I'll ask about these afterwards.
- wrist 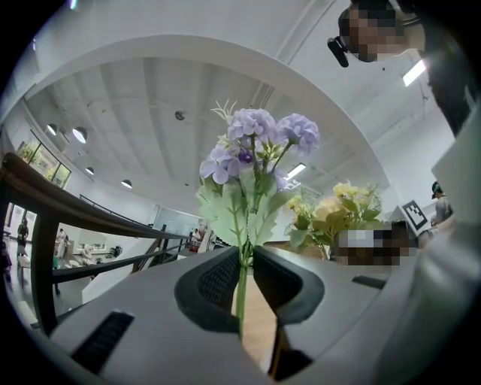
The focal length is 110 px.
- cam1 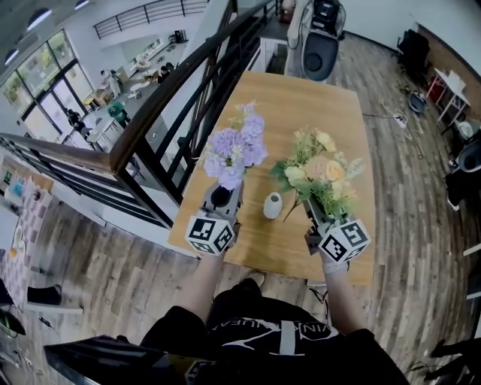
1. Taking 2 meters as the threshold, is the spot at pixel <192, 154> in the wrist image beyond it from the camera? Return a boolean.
True
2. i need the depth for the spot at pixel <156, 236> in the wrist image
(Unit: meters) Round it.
The spot at pixel <156, 236> in the wrist image sits about 0.8 meters away.
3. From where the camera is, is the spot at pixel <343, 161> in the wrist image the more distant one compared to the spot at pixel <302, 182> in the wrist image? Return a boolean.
False
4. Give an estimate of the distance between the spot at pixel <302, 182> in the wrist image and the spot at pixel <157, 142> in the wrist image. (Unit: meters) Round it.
approx 5.2 meters
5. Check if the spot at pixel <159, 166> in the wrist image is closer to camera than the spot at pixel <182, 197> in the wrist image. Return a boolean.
True
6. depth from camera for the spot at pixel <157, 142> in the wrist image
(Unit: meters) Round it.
Roughly 3.2 meters from the viewpoint.
